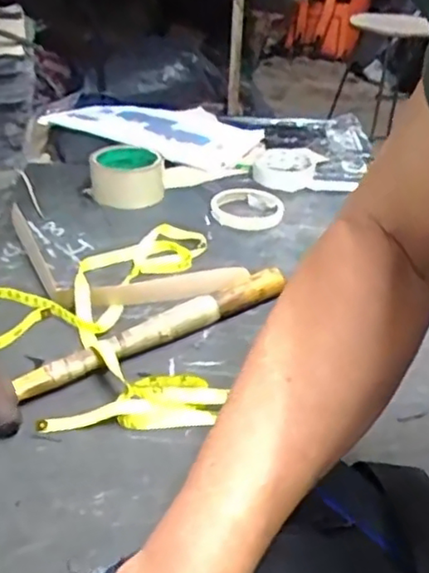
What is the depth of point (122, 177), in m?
0.754
